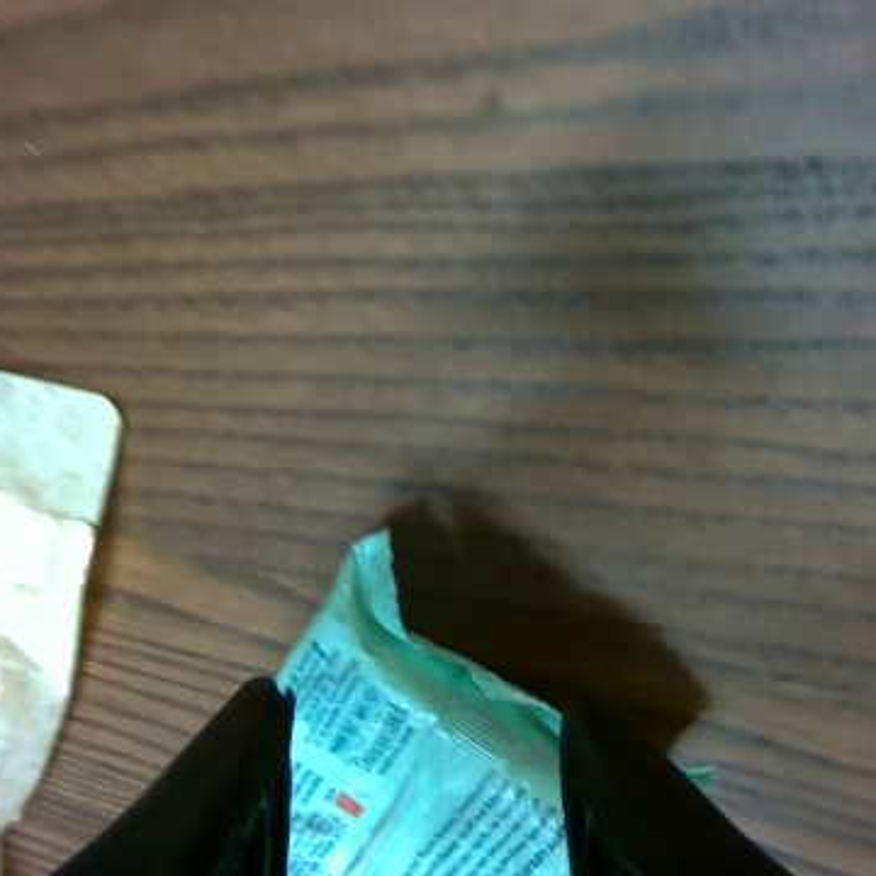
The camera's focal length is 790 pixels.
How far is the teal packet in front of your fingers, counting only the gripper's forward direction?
About 1.0 in
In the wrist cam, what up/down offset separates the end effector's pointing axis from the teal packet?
Down by 1.1 in
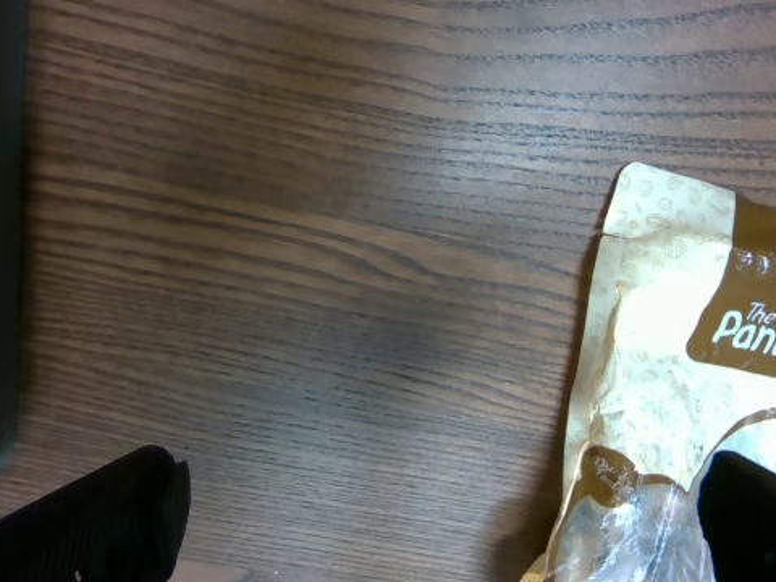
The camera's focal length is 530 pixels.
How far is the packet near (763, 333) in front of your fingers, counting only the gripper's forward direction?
About 3.8 in
